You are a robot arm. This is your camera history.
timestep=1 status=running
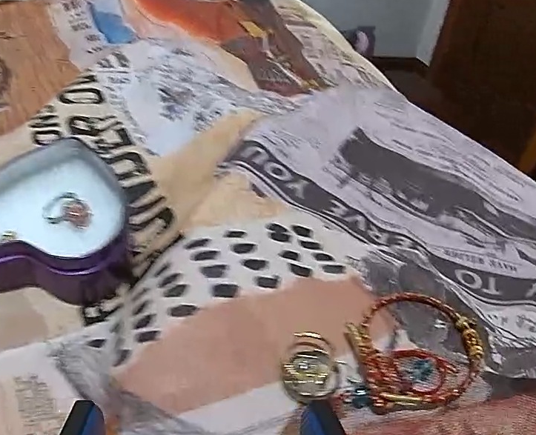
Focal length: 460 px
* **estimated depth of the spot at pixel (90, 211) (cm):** 23
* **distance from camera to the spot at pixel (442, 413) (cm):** 15
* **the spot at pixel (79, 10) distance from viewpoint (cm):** 65
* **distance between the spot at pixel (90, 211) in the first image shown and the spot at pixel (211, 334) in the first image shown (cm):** 11
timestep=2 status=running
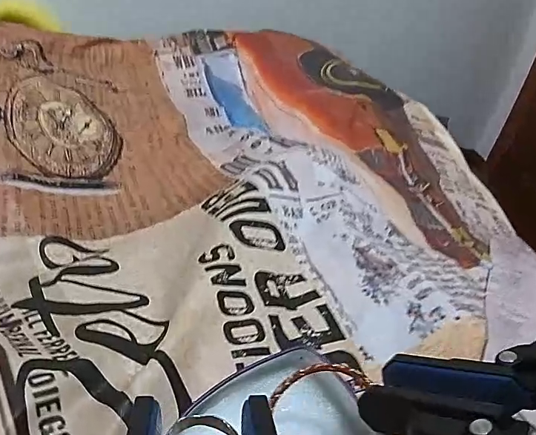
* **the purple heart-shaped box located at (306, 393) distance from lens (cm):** 20
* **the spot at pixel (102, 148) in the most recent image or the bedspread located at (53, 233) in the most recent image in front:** bedspread located at (53, 233) in the most recent image
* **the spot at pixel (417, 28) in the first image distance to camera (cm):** 208
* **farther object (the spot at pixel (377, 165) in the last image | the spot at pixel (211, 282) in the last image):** spot at pixel (377, 165) in the last image
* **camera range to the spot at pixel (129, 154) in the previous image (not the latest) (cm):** 30
